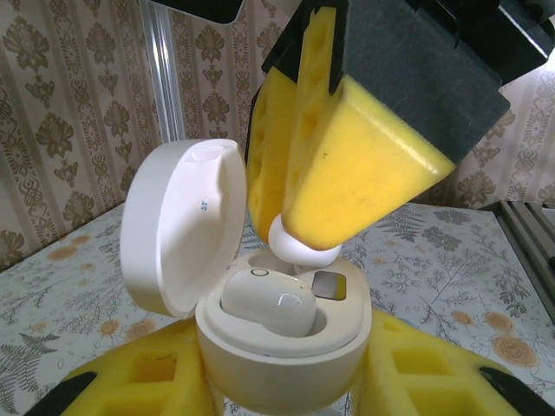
- Camera-to-round white charging case seen at (x=287, y=355) range? Roughly is fine.
- 60 mm
- Give an estimate of the distance between the round white charging case seen at (x=287, y=355) and the lid seen at (x=182, y=225). Roughly is fine.
- 40 mm
- What's the z-distance of the lid seen at (x=182, y=225) from the camera? Roughly is fine.
- 82 mm
- Which is further into the scene, the surface at (x=109, y=303) or the surface at (x=317, y=336)?
- The surface at (x=109, y=303)
